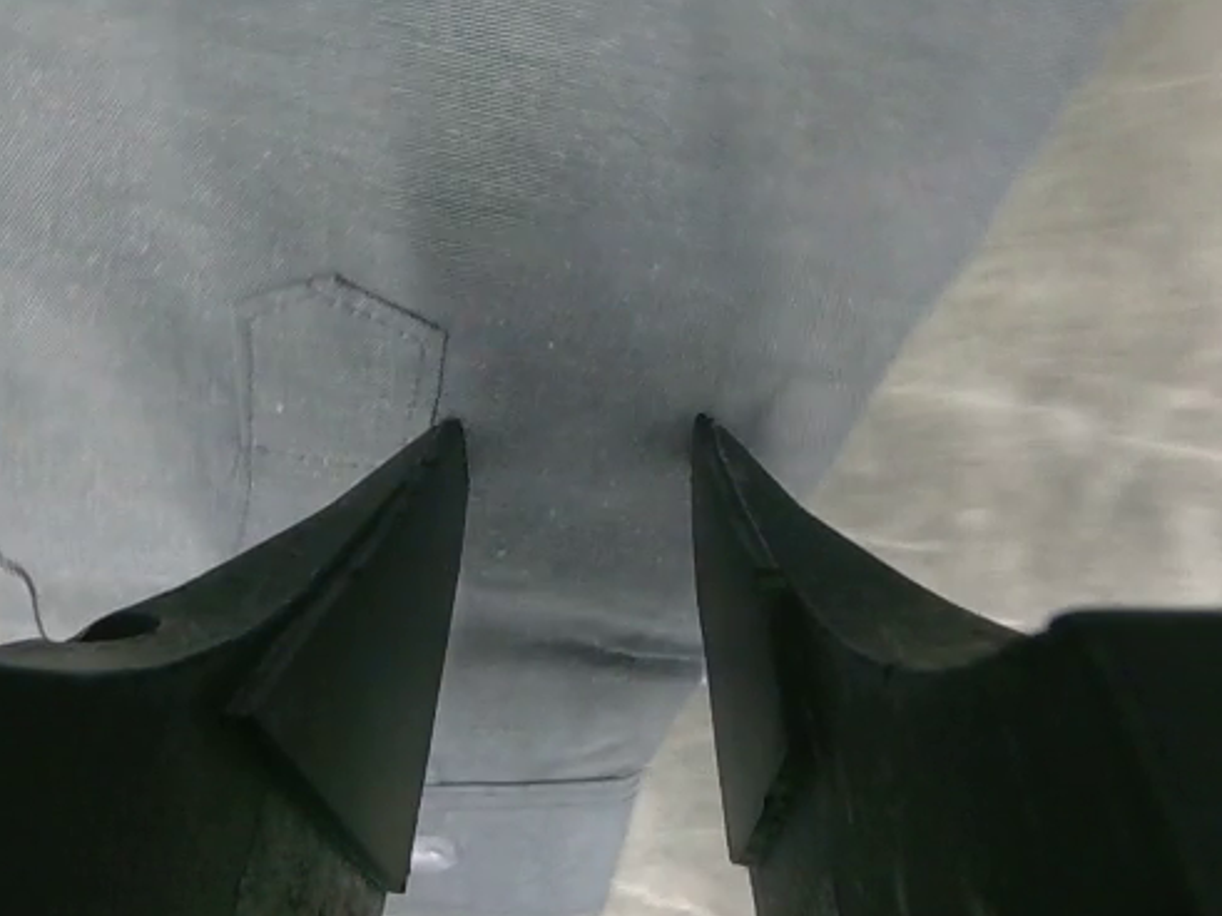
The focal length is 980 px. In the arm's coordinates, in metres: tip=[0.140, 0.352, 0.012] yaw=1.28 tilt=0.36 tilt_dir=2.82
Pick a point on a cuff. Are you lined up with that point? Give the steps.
Cuff: pixel (541, 777)
Going straight down, the gripper lands at: (574, 438)
Error right in the picture ≈ -0.008 m
Error up in the picture ≈ -0.081 m
Picture right, in the arm's axes = (cos(yaw), sin(yaw)) = (cos(1.28), sin(1.28)) = (0.287, 0.958)
Picture up, in the arm's axes = (-sin(yaw), cos(yaw)) = (-0.958, 0.287)
Move = error right · picture right + error up · picture up = -0.008 · (0.287, 0.958) + (-0.081) · (-0.958, 0.287) = (0.075, -0.031) m
New position = tip + move = (0.140, 0.352) + (0.075, -0.031) = (0.215, 0.321) m
Distance to move = √(0.075² + (-0.031)²) = 0.081 m
Lined up (within 0.02 m)? 0.081 ≥ 0.02, so no
